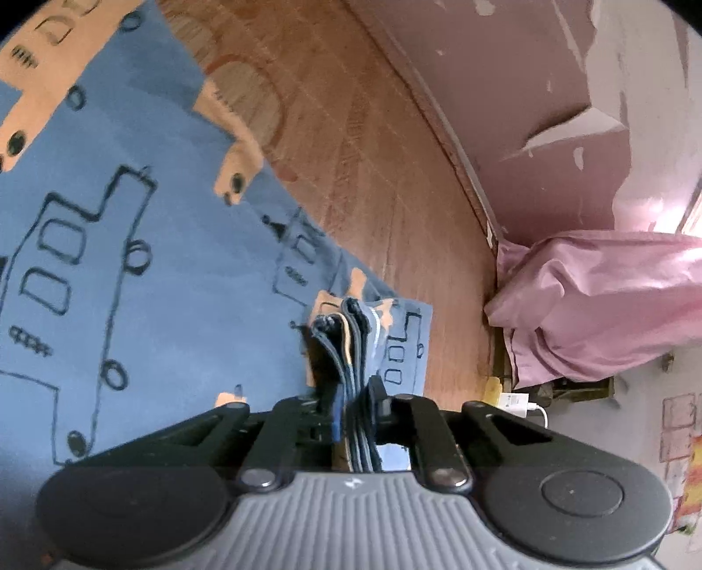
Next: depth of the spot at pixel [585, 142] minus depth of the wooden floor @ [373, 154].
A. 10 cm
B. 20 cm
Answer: B
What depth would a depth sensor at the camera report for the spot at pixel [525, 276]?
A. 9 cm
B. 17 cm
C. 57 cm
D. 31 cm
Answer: C
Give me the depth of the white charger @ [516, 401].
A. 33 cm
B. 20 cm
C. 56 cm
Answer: C
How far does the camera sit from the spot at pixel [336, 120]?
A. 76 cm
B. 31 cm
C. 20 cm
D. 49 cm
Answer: C
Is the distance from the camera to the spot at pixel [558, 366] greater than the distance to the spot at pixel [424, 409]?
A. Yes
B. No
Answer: A
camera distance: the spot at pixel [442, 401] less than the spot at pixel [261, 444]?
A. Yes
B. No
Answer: B
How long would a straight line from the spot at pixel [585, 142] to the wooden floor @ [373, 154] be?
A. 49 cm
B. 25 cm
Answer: A
